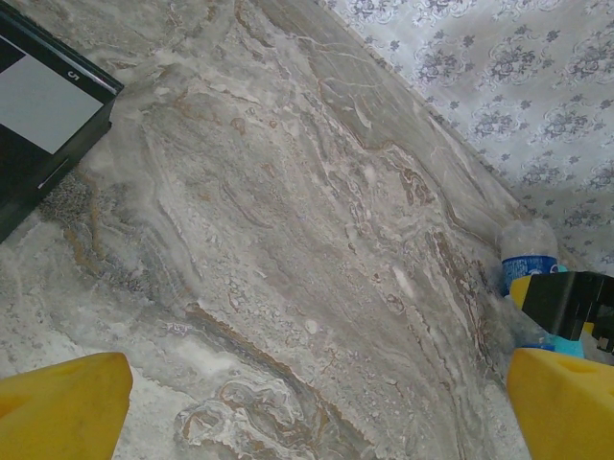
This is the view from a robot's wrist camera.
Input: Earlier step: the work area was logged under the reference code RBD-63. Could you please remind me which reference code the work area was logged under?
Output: The work area was logged under the reference code RBD-63.
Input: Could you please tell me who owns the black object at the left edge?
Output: I'm sorry, but the photo can't show who owns it.
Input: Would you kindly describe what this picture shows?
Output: A grey and brown marble-patterned surface is seen between two yellow gripper fingers, with a black box-shaped object on the left, clear plastic items with blue labels on the right, and a floral-patterned covering at the top right.
Input: How long would a straight line from the point at 528,251 to the surface at 362,368 be? [cm]
Output: Around 24.4 centimeters.
Input: How far does the camera sit from the surface at 560,422? [cm]
Output: Around 7.5 centimeters.
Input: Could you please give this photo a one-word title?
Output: Countertop
